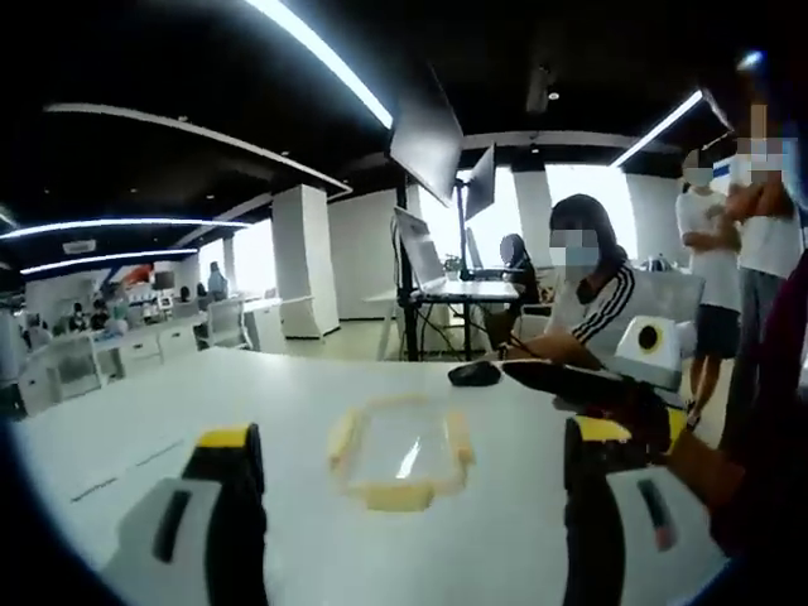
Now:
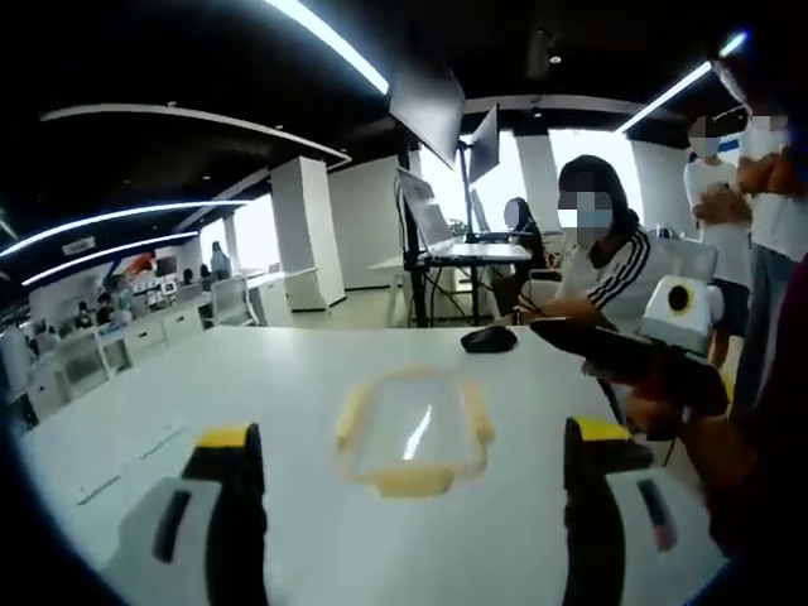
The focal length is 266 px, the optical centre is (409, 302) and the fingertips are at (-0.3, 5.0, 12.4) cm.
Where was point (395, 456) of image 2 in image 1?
[384, 474]
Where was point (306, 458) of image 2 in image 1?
[300, 474]
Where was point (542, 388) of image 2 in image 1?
[521, 418]
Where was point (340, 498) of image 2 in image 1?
[332, 510]
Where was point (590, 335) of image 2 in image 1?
[561, 373]
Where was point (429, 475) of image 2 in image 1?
[412, 491]
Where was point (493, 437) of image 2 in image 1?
[473, 459]
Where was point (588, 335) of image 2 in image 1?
[559, 373]
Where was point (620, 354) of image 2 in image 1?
[591, 389]
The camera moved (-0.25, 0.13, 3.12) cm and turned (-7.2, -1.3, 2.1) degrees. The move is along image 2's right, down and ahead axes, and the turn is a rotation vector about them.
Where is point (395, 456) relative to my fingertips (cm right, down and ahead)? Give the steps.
Match in image 1: (384, 474)
Lens distortion: too large to triangulate
Depth by eye ~ 23.5 cm
Right of the camera ~ -1.4 cm
Down from the camera ~ 15.5 cm
From the fingertips = (right, down, depth) - fingertips = (-1.4, 15.5, 23.5) - (-0.3, 5.0, 12.4) = (-1.1, 10.5, 11.1) cm
Between the fingers? no
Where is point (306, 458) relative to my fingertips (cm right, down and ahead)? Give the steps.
Match in image 1: (300, 474)
Lens distortion: too large to triangulate
Depth by eye ~ 23.5 cm
Right of the camera ~ -11.1 cm
Down from the camera ~ 16.9 cm
From the fingertips = (right, down, depth) - fingertips = (-11.1, 16.9, 23.5) - (-0.3, 5.0, 12.4) = (-10.8, 11.9, 11.1) cm
Between the fingers? no
